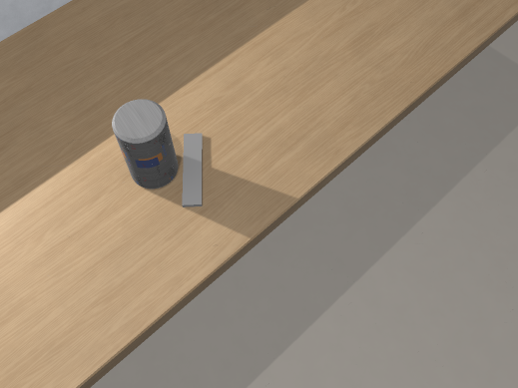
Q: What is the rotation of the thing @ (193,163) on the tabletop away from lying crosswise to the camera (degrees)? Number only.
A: 87
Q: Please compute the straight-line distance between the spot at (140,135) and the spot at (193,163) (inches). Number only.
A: 5
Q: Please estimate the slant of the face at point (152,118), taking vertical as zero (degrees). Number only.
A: 90
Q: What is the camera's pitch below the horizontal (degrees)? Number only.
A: 62
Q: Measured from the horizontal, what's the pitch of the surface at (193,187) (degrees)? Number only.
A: 0
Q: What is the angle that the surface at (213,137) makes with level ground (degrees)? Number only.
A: 0
